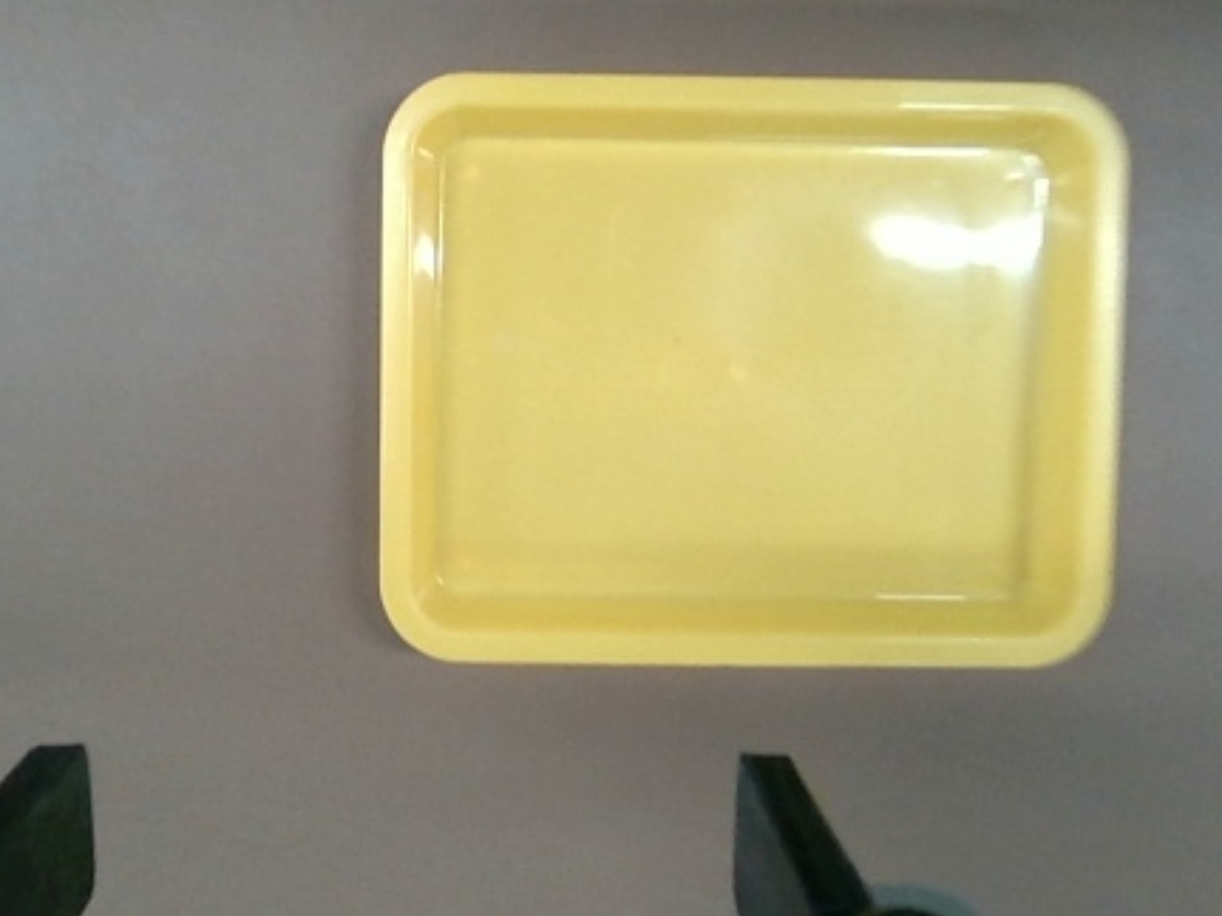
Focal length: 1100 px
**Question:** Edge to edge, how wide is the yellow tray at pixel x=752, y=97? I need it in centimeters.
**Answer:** 33.8 cm.

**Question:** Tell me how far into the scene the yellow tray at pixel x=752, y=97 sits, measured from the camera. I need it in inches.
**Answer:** 19.3 in.

